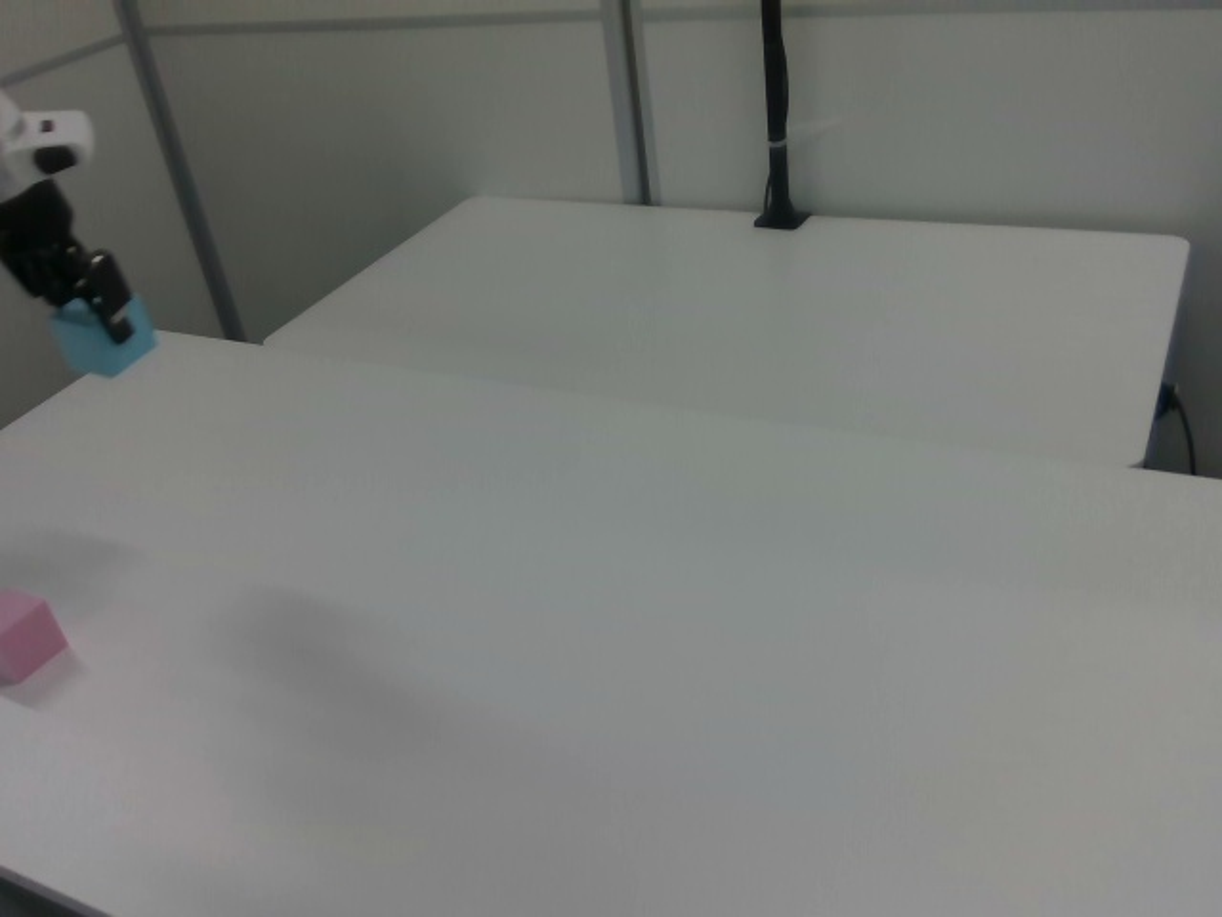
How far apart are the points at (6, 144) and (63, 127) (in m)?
0.051
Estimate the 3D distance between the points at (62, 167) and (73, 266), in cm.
9.8
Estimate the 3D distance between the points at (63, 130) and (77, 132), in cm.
1.1
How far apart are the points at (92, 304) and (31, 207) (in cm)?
10.8
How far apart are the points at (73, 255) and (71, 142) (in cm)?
11.1
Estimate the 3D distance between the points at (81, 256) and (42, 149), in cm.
10.4
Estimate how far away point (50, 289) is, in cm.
110.9
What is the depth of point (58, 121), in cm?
100.8
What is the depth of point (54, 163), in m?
0.992
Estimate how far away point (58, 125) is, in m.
1.003
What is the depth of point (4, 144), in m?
0.970
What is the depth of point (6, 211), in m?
1.001
